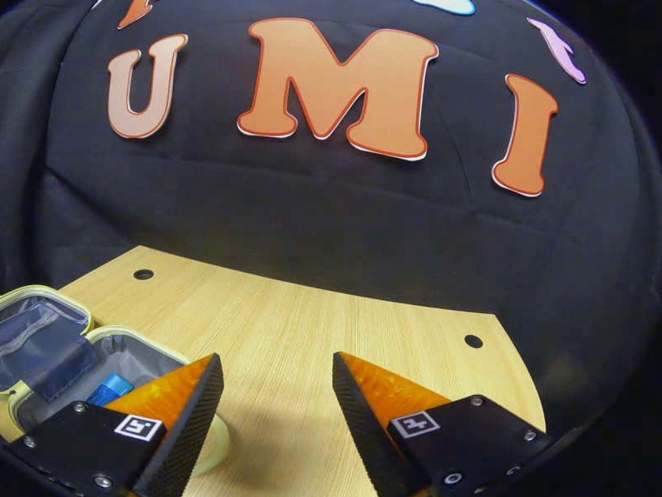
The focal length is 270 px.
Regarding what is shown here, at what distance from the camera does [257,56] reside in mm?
367

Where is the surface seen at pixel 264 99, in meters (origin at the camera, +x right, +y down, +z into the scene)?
(-0.107, -0.312, 0.408)

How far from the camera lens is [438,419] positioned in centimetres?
7.2

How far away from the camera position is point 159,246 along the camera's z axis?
0.60m

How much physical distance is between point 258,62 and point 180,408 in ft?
1.84

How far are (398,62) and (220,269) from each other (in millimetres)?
656

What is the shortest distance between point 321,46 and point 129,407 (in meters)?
0.57

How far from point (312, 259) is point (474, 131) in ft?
1.50

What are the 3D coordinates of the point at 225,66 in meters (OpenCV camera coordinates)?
(-0.181, -0.408, 0.376)

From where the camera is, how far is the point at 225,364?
37.1 cm

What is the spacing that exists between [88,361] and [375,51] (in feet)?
2.46

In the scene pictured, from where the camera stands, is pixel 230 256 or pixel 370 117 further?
pixel 230 256

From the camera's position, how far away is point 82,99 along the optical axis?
38.2 cm

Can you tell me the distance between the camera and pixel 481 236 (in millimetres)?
513

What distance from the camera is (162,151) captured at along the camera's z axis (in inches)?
18.26

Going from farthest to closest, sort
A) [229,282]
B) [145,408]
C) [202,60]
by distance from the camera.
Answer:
[229,282]
[202,60]
[145,408]

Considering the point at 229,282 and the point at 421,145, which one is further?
the point at 229,282

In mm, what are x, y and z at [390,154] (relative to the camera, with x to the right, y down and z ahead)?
(114, -189, 446)

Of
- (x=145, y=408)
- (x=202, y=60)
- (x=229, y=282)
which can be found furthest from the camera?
(x=229, y=282)

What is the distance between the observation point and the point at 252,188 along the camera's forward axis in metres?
0.50

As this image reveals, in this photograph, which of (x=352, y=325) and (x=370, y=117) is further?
(x=352, y=325)

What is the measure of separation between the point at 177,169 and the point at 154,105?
0.616ft

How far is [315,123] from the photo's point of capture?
1.399 ft
